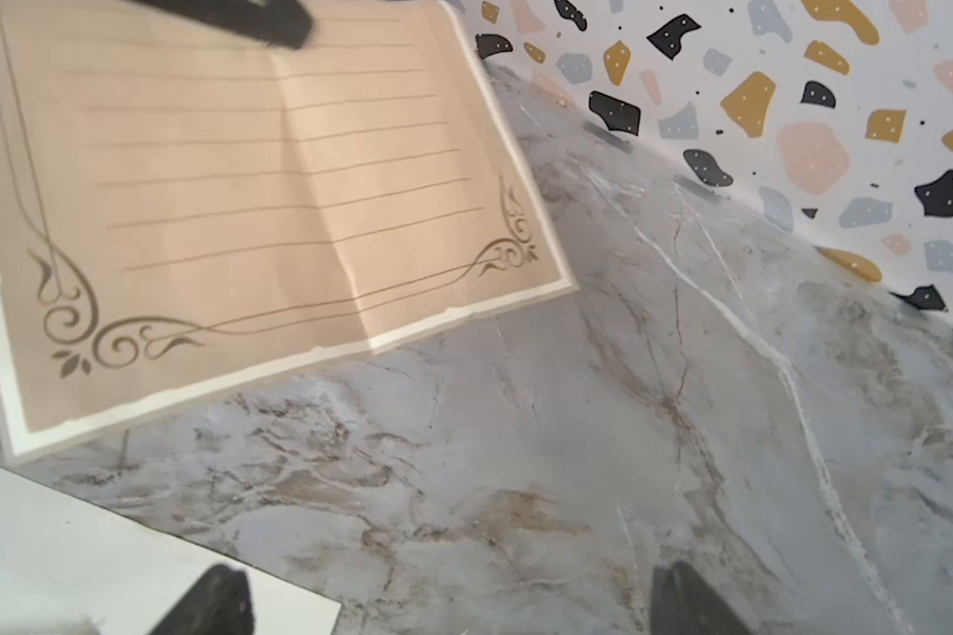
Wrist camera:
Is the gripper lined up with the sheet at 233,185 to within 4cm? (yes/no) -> no
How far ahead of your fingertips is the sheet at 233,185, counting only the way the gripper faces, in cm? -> about 11.5cm
